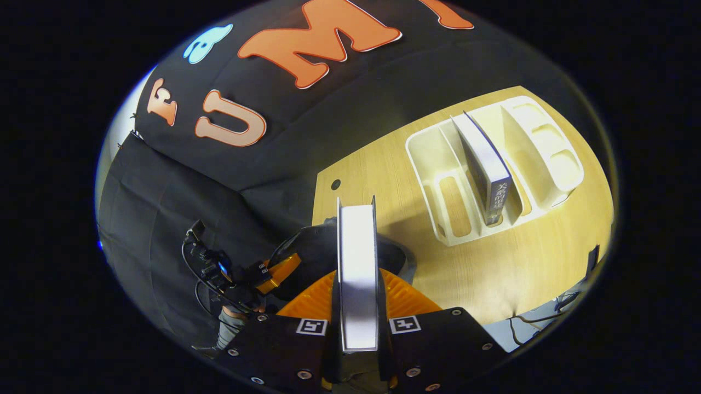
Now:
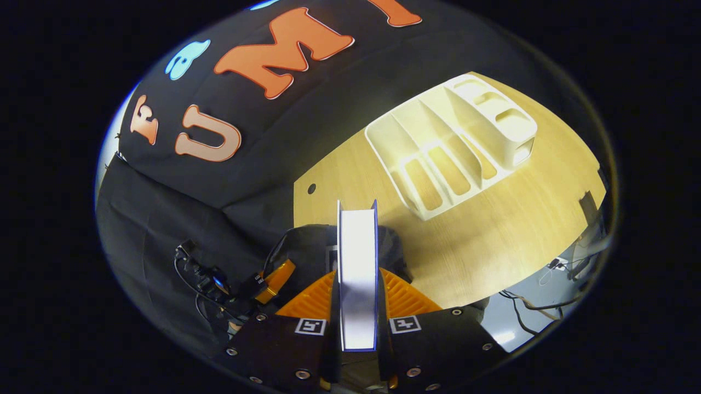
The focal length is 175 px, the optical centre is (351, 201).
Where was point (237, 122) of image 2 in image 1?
[262, 110]
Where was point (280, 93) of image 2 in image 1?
[313, 83]
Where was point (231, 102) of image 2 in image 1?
[257, 88]
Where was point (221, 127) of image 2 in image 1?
[245, 114]
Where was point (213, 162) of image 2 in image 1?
[235, 147]
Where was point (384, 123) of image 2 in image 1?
[428, 135]
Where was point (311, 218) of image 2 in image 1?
[331, 215]
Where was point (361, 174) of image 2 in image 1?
[391, 180]
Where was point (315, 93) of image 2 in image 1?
[352, 86]
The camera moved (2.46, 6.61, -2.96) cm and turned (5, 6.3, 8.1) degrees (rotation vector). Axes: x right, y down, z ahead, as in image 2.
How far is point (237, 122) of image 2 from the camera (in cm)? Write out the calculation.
In image 1: (262, 110)
Lens distortion: too large to triangulate
Estimated depth ≈ 48.1 cm
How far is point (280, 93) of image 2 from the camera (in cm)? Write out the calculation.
In image 1: (313, 83)
Lens distortion: too large to triangulate
Estimated depth ≈ 44.0 cm
